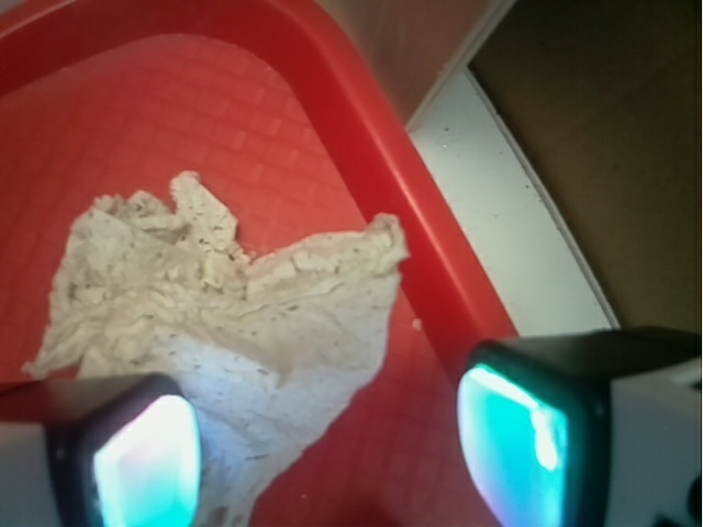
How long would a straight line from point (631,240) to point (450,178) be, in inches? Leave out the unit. 2.4
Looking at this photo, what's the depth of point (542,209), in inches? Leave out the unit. 4.9
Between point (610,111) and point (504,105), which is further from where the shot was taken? point (504,105)
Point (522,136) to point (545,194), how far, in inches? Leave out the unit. 0.9
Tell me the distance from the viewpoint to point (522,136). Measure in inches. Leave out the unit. 4.9
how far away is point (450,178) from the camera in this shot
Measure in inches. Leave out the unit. 4.7
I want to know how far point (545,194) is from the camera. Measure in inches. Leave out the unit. 5.0
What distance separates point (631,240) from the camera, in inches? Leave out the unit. 4.3
